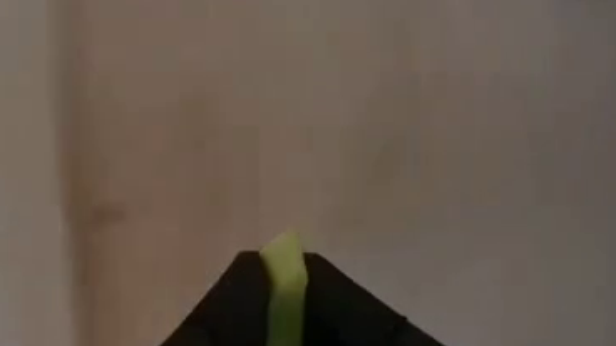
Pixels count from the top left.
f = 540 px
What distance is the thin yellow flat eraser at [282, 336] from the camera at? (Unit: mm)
Around 91 mm.

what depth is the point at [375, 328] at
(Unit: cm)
That's 7.4 cm.

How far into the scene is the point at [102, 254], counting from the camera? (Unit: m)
Roughly 0.127 m.

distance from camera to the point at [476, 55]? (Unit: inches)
Roughly 4.7 in from the viewpoint.

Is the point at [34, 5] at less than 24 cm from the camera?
Yes.

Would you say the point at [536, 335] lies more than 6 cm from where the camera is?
Yes.

